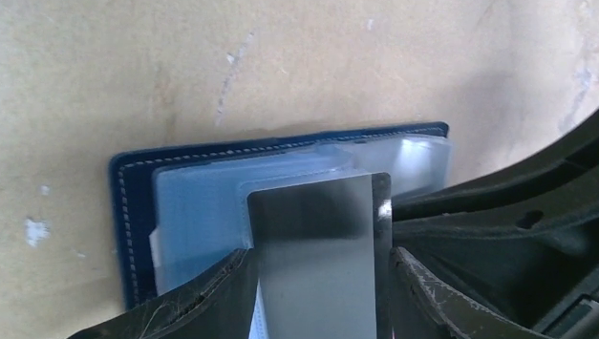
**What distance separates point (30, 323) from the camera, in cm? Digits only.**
13.0

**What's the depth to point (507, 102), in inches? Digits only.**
9.6

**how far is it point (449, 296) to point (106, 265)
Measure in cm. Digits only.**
10.8

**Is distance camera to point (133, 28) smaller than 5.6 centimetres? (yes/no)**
No

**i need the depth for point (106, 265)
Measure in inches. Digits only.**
5.4

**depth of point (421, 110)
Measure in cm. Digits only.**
20.2

